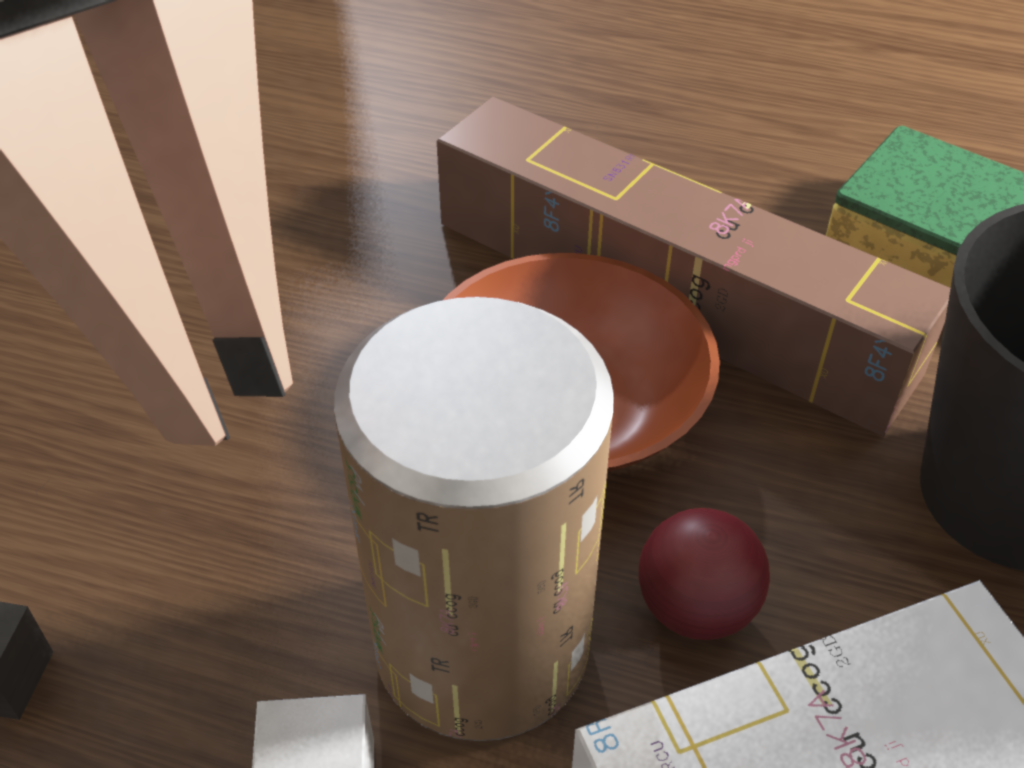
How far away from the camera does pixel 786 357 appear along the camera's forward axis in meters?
0.428

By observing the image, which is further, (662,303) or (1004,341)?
(662,303)

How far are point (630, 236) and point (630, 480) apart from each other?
9.2 centimetres

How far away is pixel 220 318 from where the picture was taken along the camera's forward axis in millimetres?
268

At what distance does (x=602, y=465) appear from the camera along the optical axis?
0.279 metres

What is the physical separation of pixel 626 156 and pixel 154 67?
0.252 m

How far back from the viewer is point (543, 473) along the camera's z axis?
260mm

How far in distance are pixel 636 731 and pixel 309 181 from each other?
31.7cm

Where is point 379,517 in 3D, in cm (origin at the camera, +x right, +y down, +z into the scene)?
(-3.1, 3.1, 27.4)

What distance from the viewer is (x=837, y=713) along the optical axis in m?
0.290

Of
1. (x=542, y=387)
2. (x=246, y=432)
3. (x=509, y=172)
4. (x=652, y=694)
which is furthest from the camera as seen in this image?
(x=509, y=172)

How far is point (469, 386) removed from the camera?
0.905 ft

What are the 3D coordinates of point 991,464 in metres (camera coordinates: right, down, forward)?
(0.144, 0.024, 0.354)

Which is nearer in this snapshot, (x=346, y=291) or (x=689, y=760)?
(x=689, y=760)

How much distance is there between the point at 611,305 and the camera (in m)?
0.449

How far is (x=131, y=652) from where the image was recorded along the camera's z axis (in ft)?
1.199

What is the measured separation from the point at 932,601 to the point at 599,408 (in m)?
0.112
